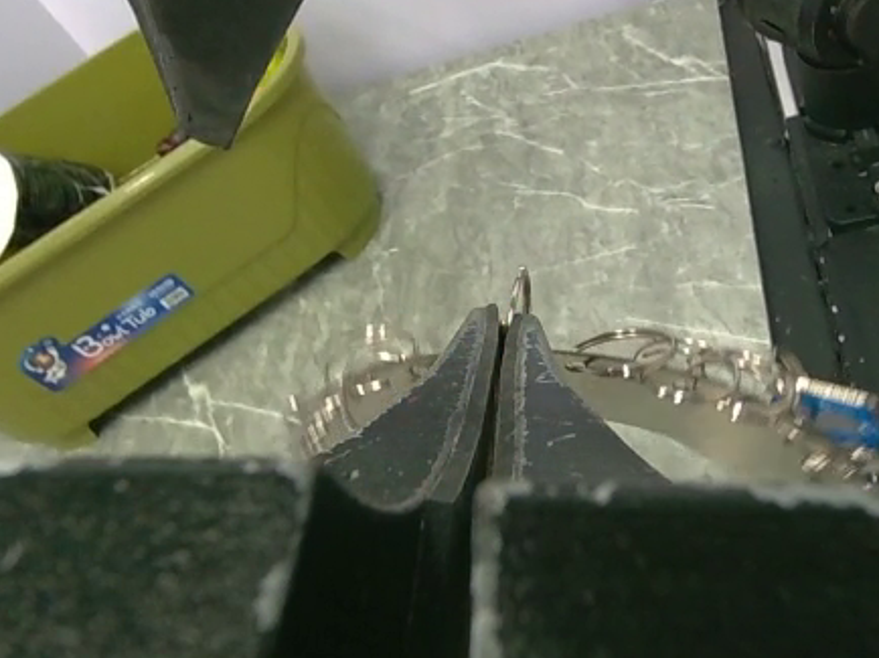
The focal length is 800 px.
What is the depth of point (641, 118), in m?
0.636
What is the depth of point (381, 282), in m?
0.618
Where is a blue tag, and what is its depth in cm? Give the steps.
Pixel: (53, 363)
Opposite edges: (30, 377), (185, 284)
Apparent size = √((185 - 30)² + (377 - 284)²) = 181 px
Real size ≈ 12.1 cm
Depth = focal length × real size / apparent size = 800 × 12.1 / 181 = 53.5 cm
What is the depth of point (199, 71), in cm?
22.1
